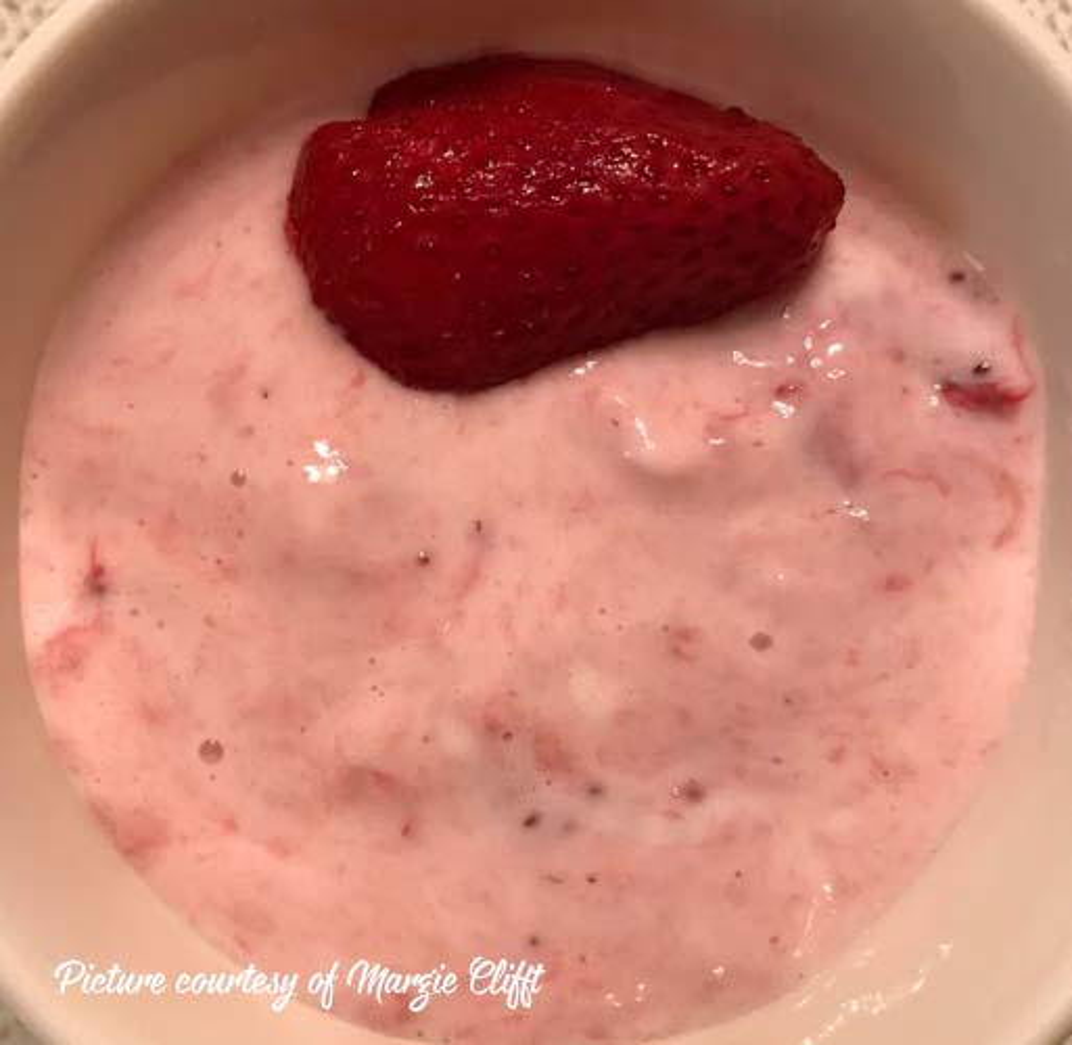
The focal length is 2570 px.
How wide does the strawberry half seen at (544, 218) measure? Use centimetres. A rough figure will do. about 2 cm
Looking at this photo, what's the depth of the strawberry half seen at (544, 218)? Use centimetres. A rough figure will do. about 19 cm
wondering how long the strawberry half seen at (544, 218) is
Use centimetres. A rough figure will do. about 4 cm
